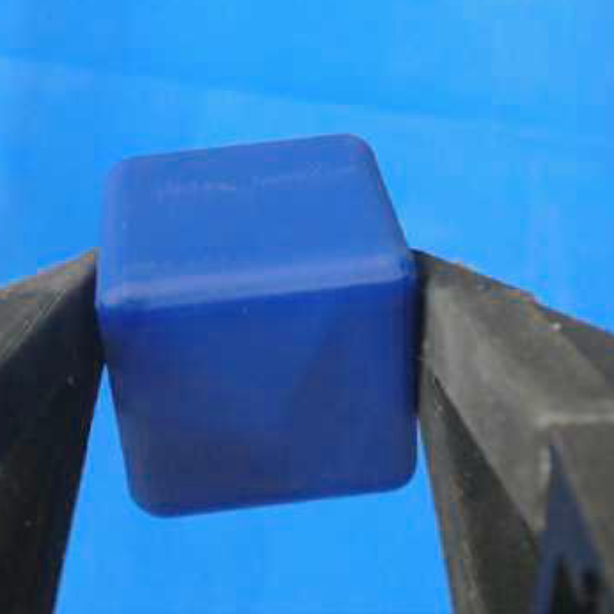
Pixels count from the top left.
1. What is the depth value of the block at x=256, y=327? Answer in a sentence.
The block at x=256, y=327 sits 133 mm from the camera.
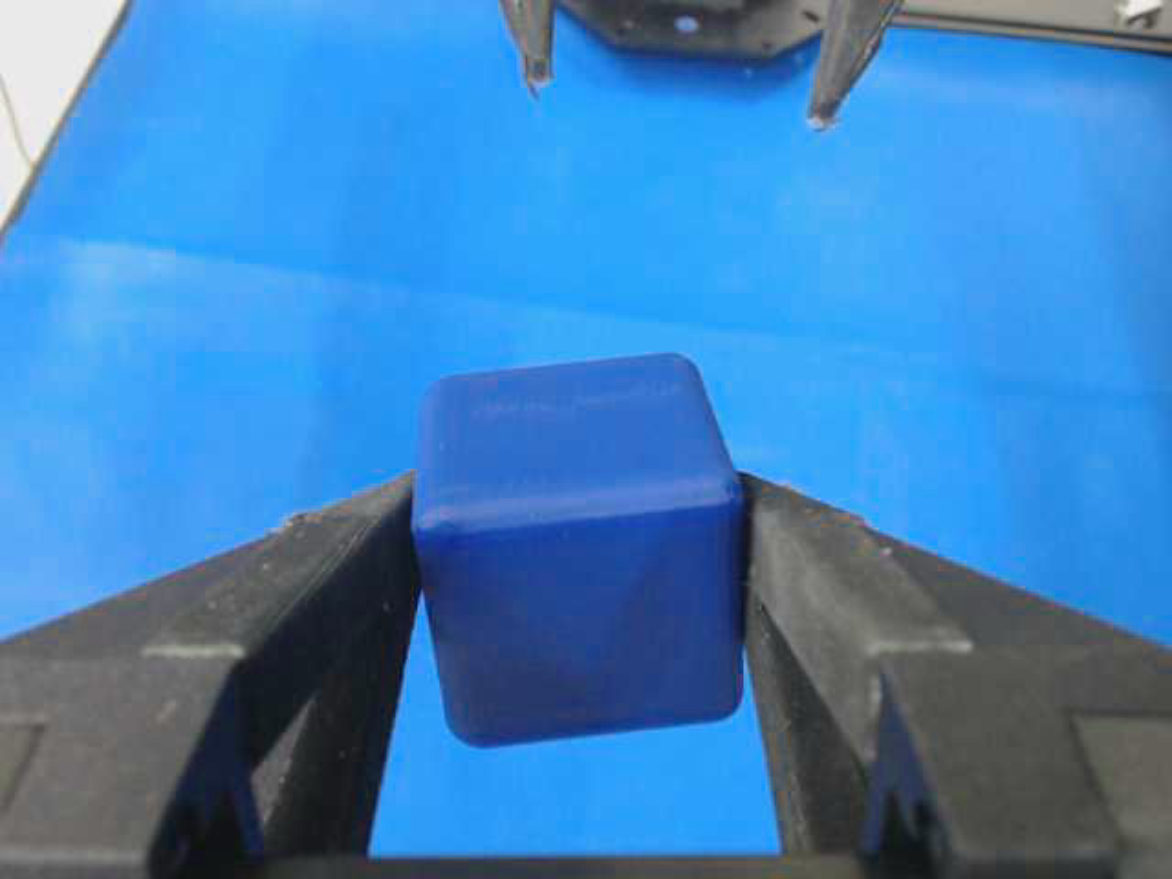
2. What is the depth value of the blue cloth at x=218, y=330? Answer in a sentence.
The blue cloth at x=218, y=330 sits 515 mm from the camera.
